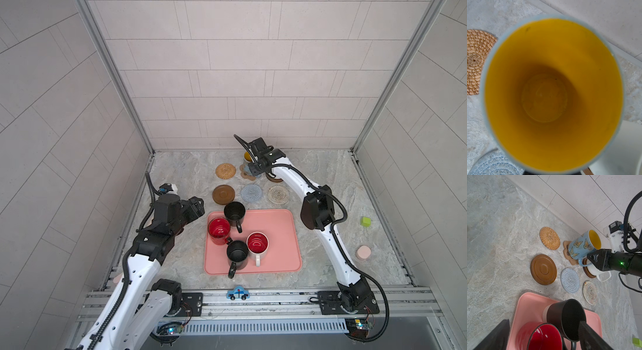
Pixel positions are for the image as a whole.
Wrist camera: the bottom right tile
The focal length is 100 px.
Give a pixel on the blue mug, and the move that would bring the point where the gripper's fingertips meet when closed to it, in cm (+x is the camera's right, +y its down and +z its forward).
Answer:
(581,247), offset (11.8, -11.1, 33.3)

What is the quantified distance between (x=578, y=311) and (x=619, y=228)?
0.269 meters

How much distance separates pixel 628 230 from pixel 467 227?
466mm

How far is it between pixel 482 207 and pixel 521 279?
0.843 ft

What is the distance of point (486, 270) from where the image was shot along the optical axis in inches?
9.89

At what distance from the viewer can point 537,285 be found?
328 mm

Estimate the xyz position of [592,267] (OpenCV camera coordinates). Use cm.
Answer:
(18.1, 2.5, 50.1)

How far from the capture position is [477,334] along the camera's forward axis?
0.643 ft

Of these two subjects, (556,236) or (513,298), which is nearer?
(513,298)

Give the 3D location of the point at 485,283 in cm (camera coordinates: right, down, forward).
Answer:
(-18.3, 5.3, 23.9)

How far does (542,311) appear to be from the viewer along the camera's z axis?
0.305 meters

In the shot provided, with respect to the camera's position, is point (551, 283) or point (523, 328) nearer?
point (523, 328)

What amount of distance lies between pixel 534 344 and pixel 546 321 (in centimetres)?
6.0

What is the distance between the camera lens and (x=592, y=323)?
0.422m

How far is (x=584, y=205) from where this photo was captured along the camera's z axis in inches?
20.37

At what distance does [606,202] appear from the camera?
0.501 m

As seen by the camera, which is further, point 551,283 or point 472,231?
point 551,283

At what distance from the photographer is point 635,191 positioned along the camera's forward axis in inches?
17.99
